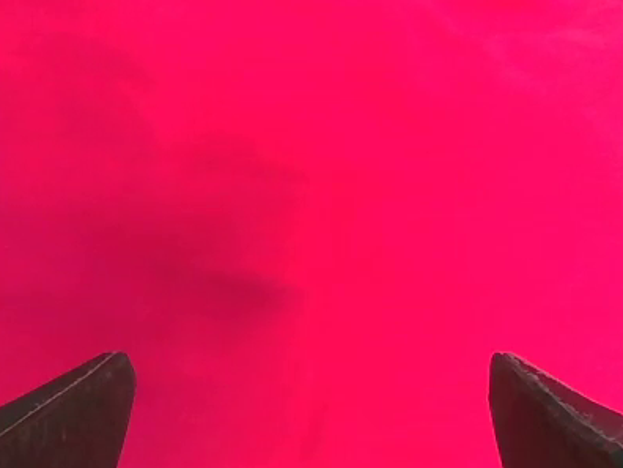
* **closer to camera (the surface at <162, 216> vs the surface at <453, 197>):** surface at <162, 216>
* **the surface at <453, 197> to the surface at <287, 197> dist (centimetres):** 7
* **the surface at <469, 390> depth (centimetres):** 25
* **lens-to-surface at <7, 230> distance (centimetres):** 19
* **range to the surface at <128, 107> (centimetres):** 20
